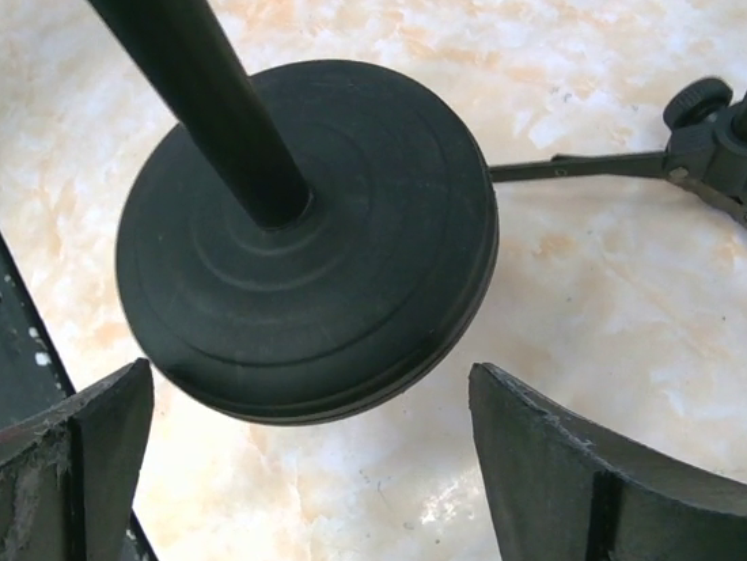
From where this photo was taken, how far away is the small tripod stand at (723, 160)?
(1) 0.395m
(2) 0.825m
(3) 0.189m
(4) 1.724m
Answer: 3
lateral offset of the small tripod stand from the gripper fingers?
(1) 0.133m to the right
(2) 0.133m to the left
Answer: 1
